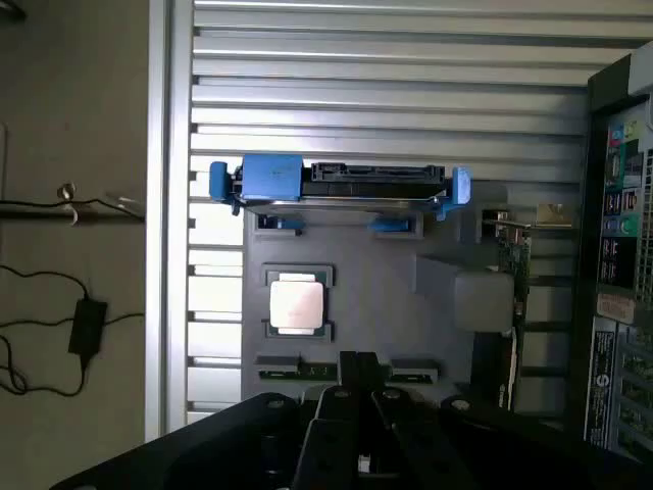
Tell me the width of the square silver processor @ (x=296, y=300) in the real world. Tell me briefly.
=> 4.1 cm wide.
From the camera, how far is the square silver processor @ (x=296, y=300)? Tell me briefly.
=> Somewhere near 32.0 cm.
